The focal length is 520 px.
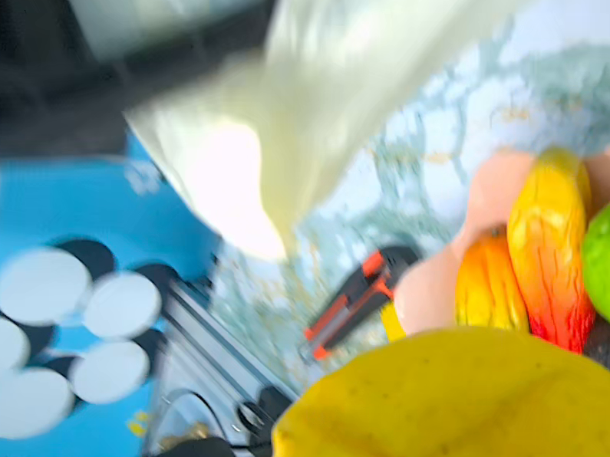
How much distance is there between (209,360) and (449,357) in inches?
22.86

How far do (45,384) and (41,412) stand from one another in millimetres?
33

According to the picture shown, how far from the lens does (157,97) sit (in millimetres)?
125

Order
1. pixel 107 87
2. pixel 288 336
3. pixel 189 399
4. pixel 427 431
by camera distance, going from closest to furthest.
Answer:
pixel 427 431
pixel 107 87
pixel 288 336
pixel 189 399

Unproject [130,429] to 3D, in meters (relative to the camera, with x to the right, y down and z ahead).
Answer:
(-0.212, 0.246, 0.741)

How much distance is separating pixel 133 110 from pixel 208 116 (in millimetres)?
15

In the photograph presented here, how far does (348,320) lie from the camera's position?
433 millimetres

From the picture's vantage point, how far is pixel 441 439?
7.2 centimetres

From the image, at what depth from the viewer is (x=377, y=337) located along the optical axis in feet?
1.400

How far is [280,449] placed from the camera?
0.079 m

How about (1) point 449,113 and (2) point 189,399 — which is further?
(2) point 189,399

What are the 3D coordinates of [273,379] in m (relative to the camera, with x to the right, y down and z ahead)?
(-0.026, 0.143, 0.539)

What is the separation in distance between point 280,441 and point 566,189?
19.4 centimetres

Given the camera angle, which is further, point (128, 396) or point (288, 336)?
point (128, 396)

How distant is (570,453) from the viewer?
0.066 meters

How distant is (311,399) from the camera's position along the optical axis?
0.083 m

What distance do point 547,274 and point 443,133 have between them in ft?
0.551

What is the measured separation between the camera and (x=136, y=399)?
735mm

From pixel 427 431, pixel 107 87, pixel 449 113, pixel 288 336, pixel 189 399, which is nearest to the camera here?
pixel 427 431

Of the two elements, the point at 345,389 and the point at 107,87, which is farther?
the point at 107,87

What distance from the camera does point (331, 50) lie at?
4.41 inches

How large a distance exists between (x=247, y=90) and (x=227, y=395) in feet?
1.720

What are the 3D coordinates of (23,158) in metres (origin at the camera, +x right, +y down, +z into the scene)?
(-0.054, -0.013, 0.126)
